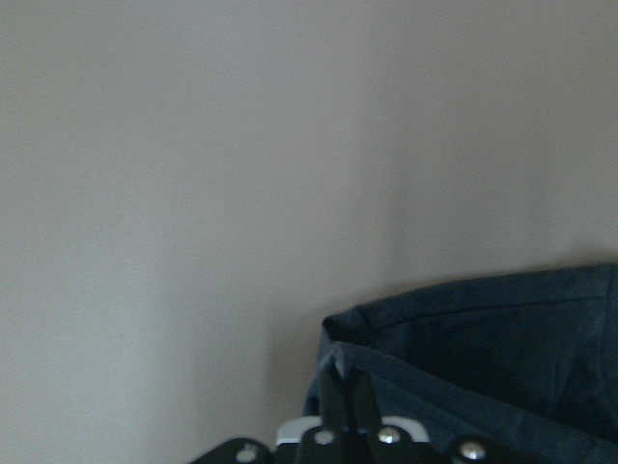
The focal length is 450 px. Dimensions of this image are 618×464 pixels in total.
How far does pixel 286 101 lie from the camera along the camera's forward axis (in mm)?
236

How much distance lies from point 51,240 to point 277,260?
106mm

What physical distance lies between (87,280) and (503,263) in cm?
20.5

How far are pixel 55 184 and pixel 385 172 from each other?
0.16 metres

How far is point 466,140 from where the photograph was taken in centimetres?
24.4

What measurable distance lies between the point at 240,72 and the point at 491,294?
6.74 inches

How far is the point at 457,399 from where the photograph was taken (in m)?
0.18

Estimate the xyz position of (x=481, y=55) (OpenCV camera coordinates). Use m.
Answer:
(0.098, -0.102, 0.255)

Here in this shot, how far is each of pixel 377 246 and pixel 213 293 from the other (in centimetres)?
8.3

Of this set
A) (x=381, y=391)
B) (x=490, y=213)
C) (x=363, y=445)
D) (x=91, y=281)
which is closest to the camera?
(x=363, y=445)

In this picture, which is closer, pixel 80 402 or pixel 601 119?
pixel 80 402

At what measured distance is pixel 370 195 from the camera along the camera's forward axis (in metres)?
0.23

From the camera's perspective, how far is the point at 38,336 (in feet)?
0.66

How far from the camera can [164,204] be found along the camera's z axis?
0.714 ft

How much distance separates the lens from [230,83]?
0.23 m

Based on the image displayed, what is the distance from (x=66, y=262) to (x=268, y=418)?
118 mm

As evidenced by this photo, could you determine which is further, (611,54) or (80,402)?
(611,54)

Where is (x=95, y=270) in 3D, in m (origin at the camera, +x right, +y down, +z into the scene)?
(-0.100, 0.017, 0.209)

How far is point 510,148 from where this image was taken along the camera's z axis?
0.25 meters

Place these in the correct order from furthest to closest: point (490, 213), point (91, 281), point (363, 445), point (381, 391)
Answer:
1. point (490, 213)
2. point (91, 281)
3. point (381, 391)
4. point (363, 445)

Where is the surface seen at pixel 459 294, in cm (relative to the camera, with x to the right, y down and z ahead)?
(7.3, 2.9, 22.0)

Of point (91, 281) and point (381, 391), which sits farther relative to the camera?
point (91, 281)

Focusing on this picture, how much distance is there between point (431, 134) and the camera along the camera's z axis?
0.794 feet
